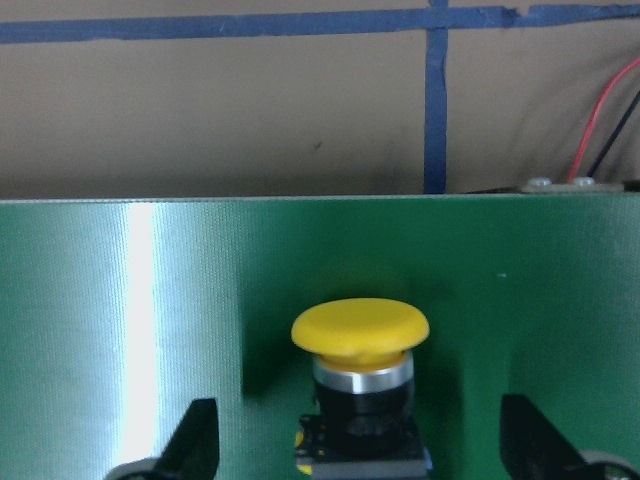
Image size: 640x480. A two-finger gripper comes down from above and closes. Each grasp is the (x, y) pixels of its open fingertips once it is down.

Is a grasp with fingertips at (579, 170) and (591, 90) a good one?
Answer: No

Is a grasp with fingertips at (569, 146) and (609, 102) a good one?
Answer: No

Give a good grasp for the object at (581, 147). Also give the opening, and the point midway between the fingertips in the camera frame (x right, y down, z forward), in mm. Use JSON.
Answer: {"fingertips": [[558, 122], [611, 142]], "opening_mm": 26, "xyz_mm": [121, -50, 213]}

